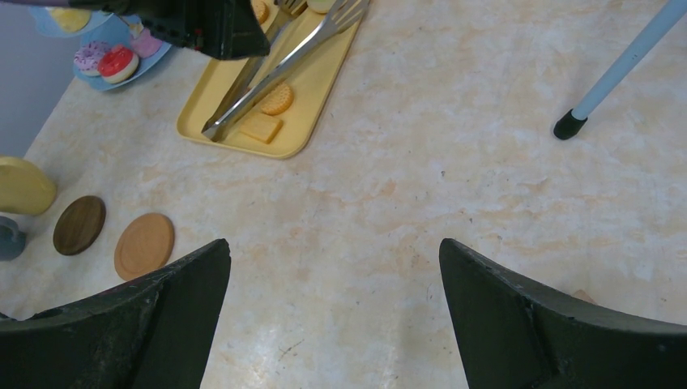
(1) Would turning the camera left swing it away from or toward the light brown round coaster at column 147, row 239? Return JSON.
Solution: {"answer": "toward"}
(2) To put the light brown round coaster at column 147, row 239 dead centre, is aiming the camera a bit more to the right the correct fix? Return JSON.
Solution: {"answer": "no"}
